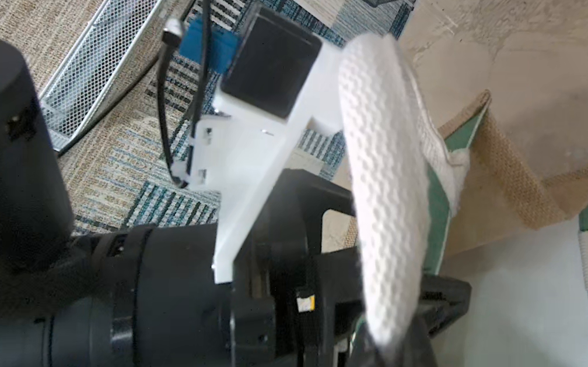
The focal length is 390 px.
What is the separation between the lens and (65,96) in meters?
0.60

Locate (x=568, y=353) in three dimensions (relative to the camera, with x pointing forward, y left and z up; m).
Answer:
(0.255, -0.190, -0.112)

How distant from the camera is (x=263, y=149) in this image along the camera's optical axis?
15.4 centimetres

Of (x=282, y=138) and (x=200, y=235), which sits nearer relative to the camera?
(x=282, y=138)

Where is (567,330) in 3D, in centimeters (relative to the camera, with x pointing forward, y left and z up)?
(25.8, -19.3, -9.9)

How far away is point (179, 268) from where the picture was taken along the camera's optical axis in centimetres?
18.6

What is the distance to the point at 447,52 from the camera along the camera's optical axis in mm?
541

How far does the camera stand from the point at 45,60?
1.992 ft

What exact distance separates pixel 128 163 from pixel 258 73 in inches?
22.53

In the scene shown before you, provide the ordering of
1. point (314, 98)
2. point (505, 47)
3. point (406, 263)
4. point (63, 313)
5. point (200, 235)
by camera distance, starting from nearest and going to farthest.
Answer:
point (406, 263) → point (314, 98) → point (63, 313) → point (200, 235) → point (505, 47)

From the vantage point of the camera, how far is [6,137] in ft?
0.45

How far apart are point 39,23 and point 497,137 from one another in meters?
0.61

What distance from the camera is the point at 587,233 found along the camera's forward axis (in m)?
0.27

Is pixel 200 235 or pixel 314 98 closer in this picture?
pixel 314 98

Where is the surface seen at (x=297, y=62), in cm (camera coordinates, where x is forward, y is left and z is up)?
(14.8, -0.2, 4.3)

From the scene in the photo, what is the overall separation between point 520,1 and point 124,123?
0.59m

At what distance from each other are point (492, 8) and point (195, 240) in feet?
1.62

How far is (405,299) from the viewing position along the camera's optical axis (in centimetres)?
8.1

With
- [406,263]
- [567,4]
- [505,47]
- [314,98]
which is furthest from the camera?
[505,47]

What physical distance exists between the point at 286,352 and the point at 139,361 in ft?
0.18

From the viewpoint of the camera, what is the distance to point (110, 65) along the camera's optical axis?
1.970ft

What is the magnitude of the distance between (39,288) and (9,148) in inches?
2.16
